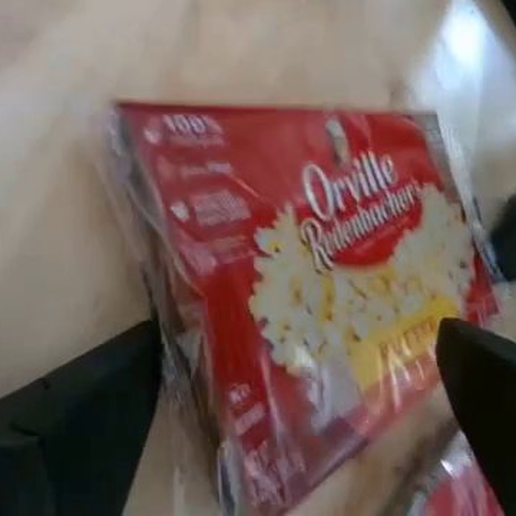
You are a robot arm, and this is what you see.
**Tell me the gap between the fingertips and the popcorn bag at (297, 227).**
3.6 cm.

